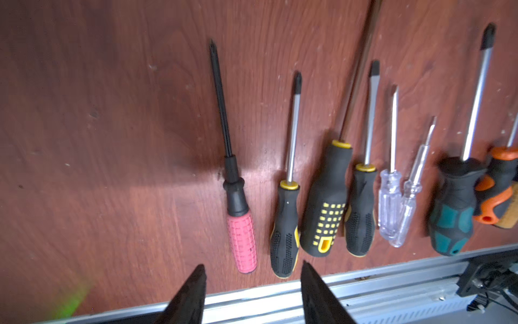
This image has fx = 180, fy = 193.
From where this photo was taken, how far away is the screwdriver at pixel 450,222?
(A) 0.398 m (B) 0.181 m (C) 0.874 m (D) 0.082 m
B
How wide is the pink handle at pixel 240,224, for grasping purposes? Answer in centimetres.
1.9 cm
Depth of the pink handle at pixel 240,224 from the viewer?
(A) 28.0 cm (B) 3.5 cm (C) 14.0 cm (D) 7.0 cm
C
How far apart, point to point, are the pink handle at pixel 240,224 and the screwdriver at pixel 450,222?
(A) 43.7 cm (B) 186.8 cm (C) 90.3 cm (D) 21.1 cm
D
